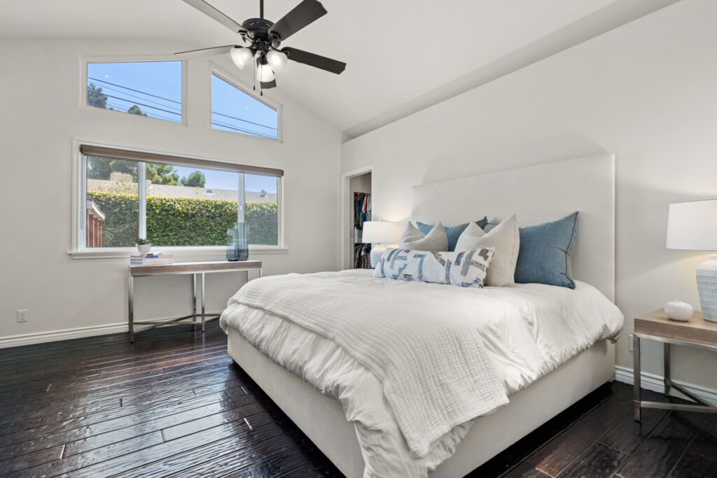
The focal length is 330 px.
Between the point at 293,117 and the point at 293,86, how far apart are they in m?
0.42

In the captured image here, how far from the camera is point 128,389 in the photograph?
2191 millimetres

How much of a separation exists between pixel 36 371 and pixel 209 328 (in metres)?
1.44

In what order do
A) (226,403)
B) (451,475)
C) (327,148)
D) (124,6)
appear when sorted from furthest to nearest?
1. (327,148)
2. (124,6)
3. (226,403)
4. (451,475)

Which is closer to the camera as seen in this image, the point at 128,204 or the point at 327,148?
the point at 128,204

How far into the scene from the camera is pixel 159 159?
3.82 meters

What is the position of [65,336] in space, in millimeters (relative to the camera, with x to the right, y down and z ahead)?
(-2902, 964, 3316)

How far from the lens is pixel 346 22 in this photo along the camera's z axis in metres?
3.18

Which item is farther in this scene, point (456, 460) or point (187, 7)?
point (187, 7)

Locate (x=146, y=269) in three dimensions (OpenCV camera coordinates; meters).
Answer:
(-2.11, 0.30, 3.33)

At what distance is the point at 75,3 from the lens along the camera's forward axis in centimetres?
288

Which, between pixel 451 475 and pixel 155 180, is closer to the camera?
pixel 451 475

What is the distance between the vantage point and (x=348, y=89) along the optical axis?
13.8 feet

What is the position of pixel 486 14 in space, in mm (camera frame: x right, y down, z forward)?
(1000, -1749, 2605)

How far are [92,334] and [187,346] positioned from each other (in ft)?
3.96

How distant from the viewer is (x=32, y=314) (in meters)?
3.20

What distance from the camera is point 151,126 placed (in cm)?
378

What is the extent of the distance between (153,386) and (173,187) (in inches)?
98.7

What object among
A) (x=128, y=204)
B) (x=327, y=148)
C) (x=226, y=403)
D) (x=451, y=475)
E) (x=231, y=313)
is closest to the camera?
(x=451, y=475)

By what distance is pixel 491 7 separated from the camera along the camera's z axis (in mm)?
2543

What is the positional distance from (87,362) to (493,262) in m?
3.19

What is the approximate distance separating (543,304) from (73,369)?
3.31m

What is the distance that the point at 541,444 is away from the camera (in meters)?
1.57
